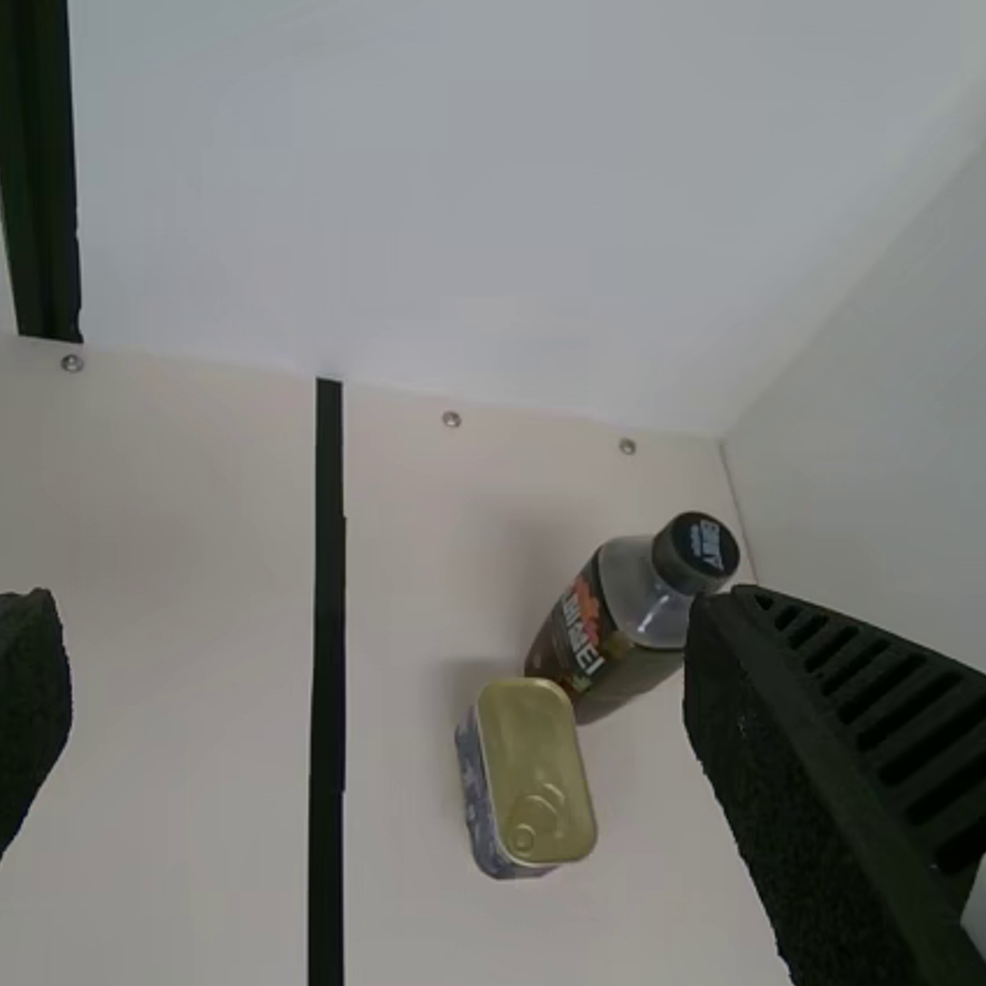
In real life, the tin is about 102 millimeters long.
A gripper closing on the tin needs an opening of about 66 millimeters.
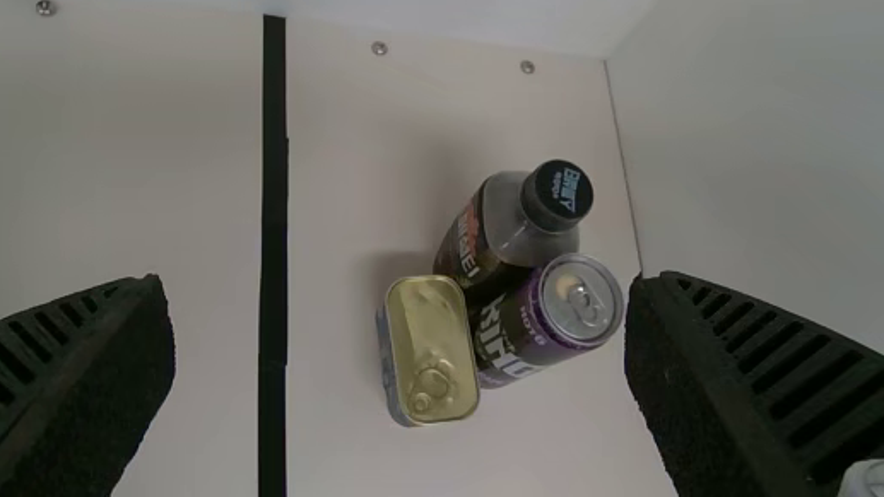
In real life, the gold-lidded tin is about 97 millimeters long.
A gripper closing on the gold-lidded tin needs an opening of about 61 millimeters.
